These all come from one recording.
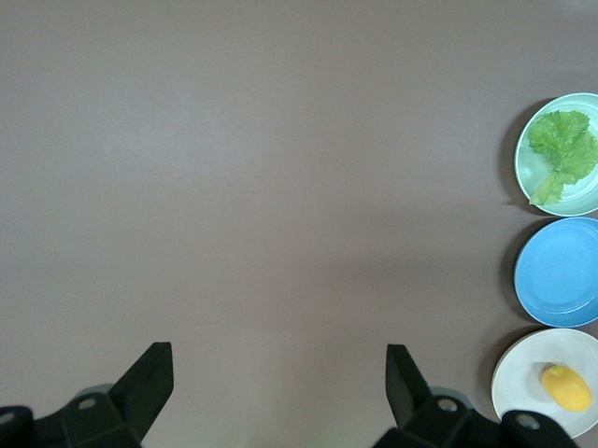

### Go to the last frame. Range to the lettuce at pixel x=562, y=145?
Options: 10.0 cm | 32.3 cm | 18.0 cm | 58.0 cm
58.0 cm

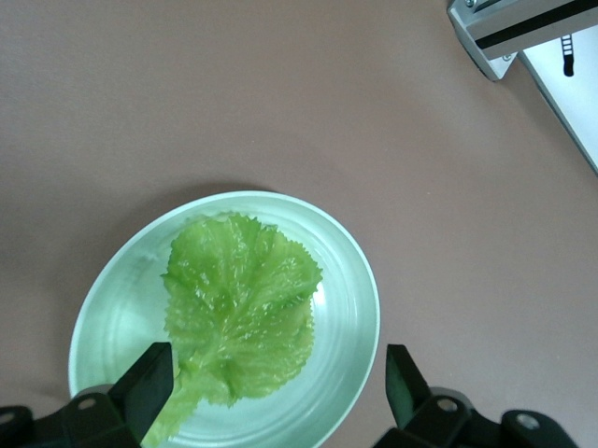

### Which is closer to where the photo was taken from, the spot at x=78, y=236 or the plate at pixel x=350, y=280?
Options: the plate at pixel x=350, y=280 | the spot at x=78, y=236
the spot at x=78, y=236

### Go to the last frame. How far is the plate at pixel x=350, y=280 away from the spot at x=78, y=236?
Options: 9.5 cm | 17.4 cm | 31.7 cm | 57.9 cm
17.4 cm

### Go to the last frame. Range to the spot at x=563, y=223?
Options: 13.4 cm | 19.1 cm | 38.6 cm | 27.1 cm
38.6 cm

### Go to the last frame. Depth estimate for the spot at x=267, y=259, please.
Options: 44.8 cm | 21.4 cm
21.4 cm

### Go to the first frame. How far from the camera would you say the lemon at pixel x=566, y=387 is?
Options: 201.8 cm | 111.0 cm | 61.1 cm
61.1 cm

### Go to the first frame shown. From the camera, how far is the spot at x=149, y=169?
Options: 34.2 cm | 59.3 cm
59.3 cm

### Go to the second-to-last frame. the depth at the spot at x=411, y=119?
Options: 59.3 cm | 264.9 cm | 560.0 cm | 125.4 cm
59.3 cm

